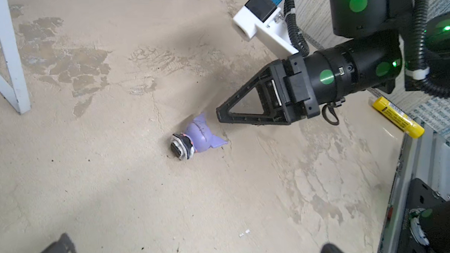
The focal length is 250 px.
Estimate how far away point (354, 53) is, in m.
0.276
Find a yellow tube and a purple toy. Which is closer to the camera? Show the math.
Yellow tube: at (392, 112), depth ≈ 51.6 cm
Purple toy: at (195, 138), depth ≈ 30.1 cm
Compare the depths: 30.1 < 51.6
Closer: purple toy
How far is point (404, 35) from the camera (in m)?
0.241
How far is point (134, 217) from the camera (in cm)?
25.5
